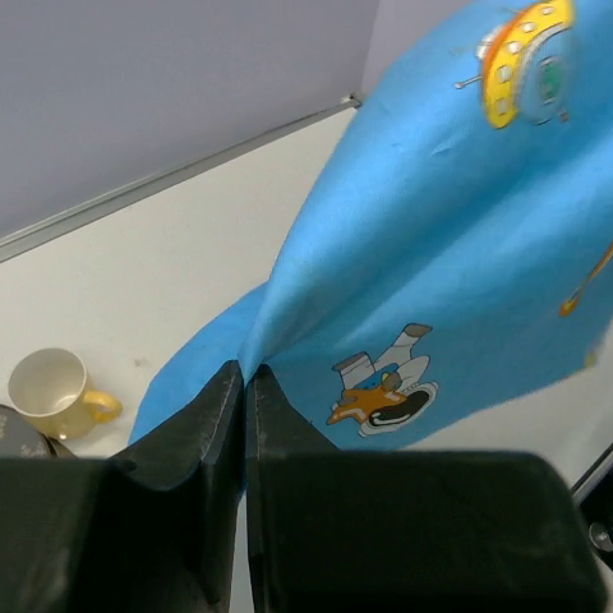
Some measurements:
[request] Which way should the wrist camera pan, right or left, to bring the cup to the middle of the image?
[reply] Left.
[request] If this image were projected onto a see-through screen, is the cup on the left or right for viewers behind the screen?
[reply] Right.
